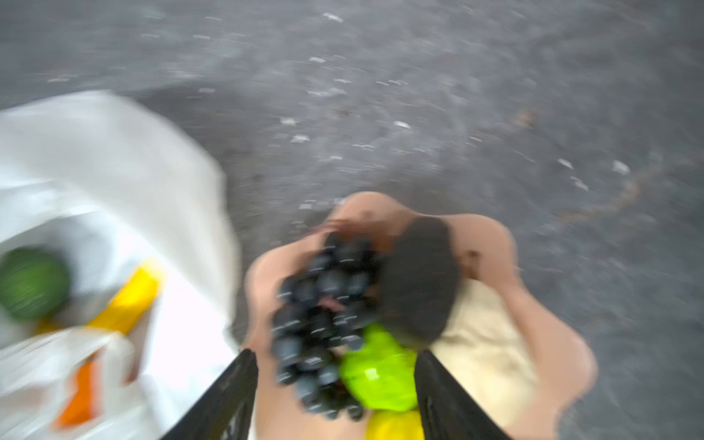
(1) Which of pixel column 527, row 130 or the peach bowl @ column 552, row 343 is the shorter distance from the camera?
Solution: the peach bowl @ column 552, row 343
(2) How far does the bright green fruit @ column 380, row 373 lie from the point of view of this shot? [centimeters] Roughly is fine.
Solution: 17 centimeters
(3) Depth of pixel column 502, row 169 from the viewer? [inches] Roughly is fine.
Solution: 10 inches
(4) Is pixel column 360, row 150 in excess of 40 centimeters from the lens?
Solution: no
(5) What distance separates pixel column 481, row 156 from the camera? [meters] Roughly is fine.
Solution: 0.25 meters
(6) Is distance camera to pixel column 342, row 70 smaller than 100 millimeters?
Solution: no
